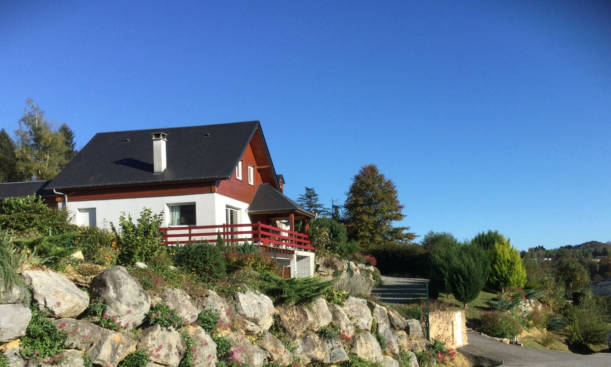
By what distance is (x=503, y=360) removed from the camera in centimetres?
1852

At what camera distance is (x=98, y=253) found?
1241 centimetres

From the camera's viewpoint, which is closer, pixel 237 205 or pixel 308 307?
pixel 308 307

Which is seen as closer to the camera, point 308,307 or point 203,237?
point 308,307

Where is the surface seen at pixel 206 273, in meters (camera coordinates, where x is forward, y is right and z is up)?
(13.42, -2.50, -2.27)

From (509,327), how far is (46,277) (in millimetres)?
19988

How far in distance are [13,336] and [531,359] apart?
17312 millimetres

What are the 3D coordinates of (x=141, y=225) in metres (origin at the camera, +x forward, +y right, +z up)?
(13.10, -4.03, -1.03)

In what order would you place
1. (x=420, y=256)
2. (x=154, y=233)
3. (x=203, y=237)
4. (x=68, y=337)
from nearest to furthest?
(x=68, y=337), (x=154, y=233), (x=203, y=237), (x=420, y=256)

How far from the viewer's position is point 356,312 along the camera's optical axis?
1638 centimetres

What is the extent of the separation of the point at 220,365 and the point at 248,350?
917 mm

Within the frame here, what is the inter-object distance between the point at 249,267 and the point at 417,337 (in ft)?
24.3

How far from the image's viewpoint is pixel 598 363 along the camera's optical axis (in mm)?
19203

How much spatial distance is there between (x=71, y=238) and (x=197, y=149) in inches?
535

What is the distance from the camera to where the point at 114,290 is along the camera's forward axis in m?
9.70

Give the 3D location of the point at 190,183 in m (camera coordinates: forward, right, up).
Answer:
(24.39, -5.26, 0.00)

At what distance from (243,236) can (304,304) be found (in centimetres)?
1054

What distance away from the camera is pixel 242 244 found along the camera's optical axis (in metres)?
20.1

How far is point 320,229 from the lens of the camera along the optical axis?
3275 centimetres

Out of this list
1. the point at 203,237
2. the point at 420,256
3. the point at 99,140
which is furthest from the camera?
the point at 420,256

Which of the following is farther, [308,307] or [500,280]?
[500,280]

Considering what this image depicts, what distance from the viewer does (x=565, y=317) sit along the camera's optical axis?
2812 cm

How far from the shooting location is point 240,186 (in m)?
26.9
